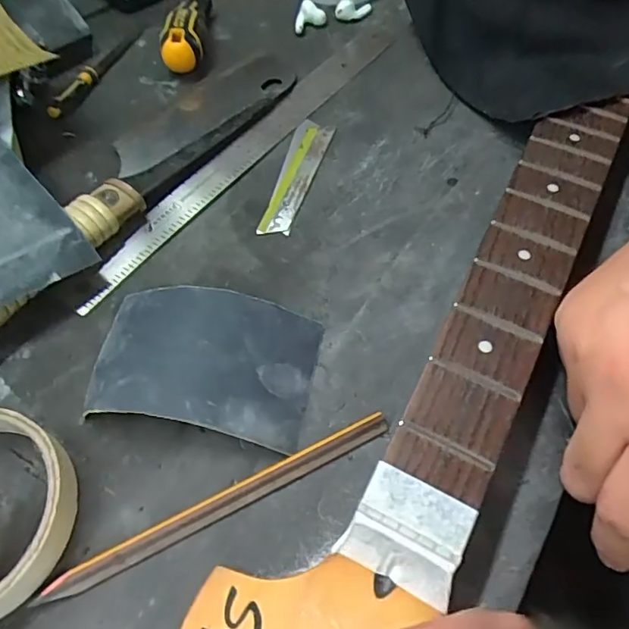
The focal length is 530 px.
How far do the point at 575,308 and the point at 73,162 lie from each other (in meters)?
0.31

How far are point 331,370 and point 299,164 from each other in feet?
0.48

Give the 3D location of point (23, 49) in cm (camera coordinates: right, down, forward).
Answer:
(-18.8, -17.1, 34.0)

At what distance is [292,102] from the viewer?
376 millimetres

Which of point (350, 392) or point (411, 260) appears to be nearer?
point (350, 392)

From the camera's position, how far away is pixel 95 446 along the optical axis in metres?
0.24

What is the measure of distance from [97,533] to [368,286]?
6.89 inches

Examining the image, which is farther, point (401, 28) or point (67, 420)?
point (401, 28)

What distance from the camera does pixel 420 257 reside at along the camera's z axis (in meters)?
0.30

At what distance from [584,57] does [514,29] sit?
0.169ft

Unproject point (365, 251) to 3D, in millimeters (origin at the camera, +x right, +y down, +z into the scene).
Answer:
(29, -36, 302)

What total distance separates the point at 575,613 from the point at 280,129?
1.102 feet

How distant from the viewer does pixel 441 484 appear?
20.2 centimetres

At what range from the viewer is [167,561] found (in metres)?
0.21

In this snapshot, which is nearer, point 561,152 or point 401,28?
point 561,152

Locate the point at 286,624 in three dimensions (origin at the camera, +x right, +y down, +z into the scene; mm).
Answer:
(-10, 111, 189)

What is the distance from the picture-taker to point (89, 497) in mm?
228

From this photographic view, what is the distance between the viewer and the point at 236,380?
0.787 feet

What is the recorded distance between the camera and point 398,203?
1.058ft

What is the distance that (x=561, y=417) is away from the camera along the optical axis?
0.817 feet

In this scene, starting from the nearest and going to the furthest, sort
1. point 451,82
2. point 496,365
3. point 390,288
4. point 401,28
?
point 496,365 < point 390,288 < point 451,82 < point 401,28

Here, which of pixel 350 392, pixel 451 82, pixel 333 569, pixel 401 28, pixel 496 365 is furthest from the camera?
pixel 401 28

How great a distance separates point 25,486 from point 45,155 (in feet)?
0.72
